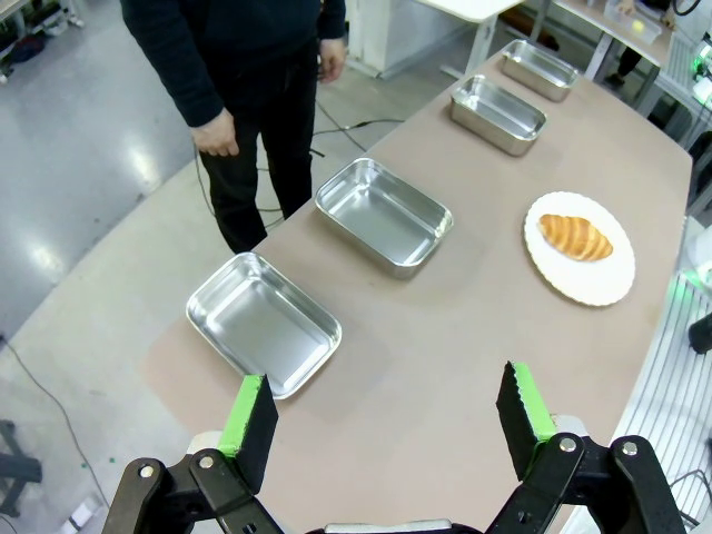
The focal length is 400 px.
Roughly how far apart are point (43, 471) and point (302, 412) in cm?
148.6

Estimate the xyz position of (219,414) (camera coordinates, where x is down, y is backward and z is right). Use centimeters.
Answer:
(18.3, -48.1, -17.7)

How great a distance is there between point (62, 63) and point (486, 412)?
12.290 ft

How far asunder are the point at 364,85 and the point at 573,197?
5.861ft

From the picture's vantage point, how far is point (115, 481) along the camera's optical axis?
115.8 cm

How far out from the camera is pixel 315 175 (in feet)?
5.96

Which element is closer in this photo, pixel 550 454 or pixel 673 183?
pixel 550 454

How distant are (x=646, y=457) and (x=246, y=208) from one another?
1.24 meters

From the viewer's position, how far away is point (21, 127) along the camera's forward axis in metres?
2.04

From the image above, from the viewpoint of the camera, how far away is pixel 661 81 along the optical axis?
1.24 meters

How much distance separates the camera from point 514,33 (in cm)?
257.7

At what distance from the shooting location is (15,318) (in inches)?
56.21

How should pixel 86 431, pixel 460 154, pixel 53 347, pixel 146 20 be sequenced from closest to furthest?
pixel 146 20
pixel 460 154
pixel 86 431
pixel 53 347

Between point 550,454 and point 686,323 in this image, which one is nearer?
point 550,454

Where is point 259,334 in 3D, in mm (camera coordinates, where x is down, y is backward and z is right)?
(83, -533, -131)

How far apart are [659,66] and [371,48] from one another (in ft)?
5.03

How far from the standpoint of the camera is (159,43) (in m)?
0.54

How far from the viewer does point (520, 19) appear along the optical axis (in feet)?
8.16

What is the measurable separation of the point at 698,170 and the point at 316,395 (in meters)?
2.59

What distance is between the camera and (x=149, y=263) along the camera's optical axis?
5.244 feet

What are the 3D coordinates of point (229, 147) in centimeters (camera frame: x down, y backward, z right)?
(-27.0, -81.1, -27.2)

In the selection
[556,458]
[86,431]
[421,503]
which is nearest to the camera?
[556,458]

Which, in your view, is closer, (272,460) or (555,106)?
(272,460)
